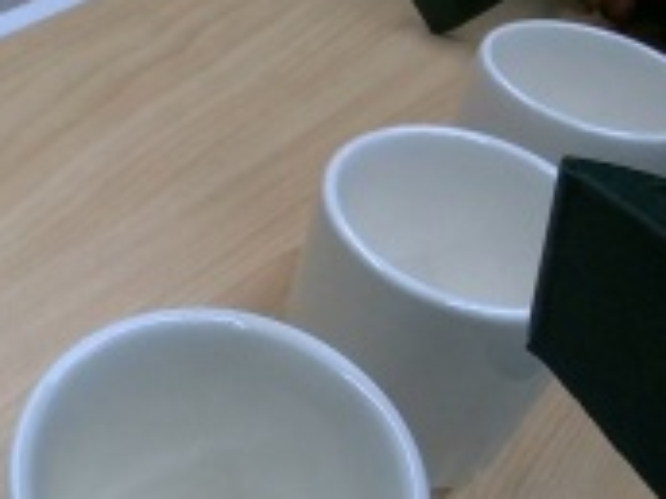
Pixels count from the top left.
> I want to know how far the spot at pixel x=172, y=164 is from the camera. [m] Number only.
0.294
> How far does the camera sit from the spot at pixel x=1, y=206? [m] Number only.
0.258
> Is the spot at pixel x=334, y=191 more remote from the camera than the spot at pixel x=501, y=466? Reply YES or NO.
NO
